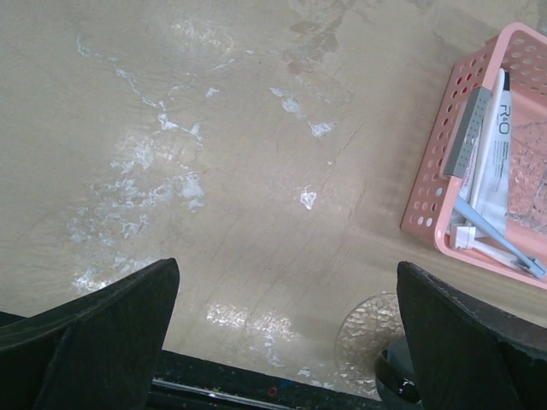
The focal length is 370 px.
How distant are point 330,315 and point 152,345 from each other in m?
0.28

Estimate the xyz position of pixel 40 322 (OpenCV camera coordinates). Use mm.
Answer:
(-53, 27, 89)

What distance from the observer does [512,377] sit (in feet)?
0.20

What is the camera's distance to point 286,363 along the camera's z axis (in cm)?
37.3

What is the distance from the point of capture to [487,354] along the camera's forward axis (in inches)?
2.80

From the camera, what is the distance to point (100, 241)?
0.33m

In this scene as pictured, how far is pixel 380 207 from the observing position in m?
0.38

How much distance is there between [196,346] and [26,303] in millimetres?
147

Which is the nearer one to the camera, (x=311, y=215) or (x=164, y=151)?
(x=164, y=151)

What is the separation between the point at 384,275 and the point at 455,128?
0.17 meters

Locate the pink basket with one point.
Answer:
[429, 196]

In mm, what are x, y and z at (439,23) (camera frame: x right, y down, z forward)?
(175, -191, 372)

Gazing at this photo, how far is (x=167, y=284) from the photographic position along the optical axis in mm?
139

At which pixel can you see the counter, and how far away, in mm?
(237, 128), 346 mm

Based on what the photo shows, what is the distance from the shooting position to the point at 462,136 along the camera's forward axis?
0.977 ft

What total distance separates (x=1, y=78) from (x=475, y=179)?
1.432 ft

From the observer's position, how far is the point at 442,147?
1.134 feet

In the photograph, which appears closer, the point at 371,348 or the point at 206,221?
the point at 206,221

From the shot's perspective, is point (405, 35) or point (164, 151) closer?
point (164, 151)
